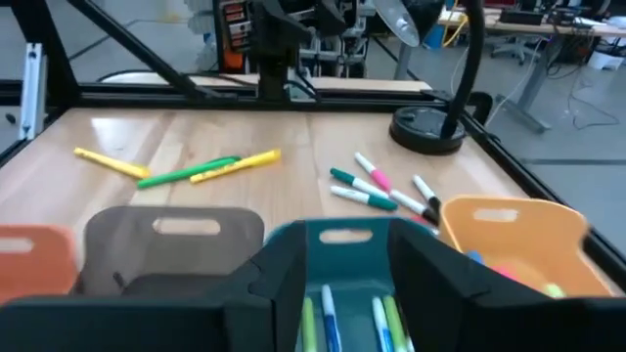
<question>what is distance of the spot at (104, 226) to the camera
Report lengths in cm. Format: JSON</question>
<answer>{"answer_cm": 25.6}</answer>
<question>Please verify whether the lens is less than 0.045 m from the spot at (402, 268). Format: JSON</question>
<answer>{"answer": false}</answer>
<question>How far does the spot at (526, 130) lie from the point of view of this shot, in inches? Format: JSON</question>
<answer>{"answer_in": 103.7}</answer>
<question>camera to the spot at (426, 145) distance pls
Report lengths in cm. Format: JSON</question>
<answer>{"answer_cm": 51.0}</answer>
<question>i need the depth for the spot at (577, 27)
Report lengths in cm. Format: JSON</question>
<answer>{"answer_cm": 218.1}</answer>
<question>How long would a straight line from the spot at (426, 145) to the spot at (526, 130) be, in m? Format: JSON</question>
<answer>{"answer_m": 2.685}</answer>
